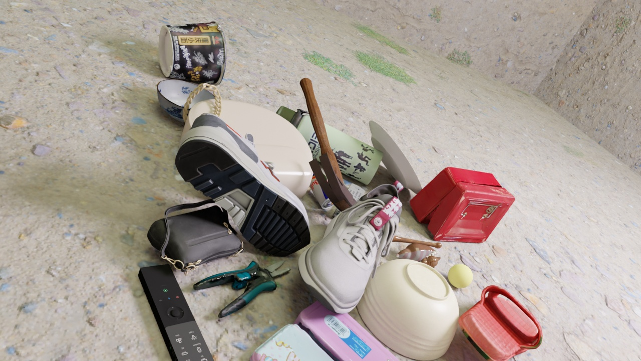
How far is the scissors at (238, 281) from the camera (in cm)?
57.1
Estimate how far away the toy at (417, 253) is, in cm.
76.8
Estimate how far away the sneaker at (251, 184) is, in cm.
61.8
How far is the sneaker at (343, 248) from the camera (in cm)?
62.4
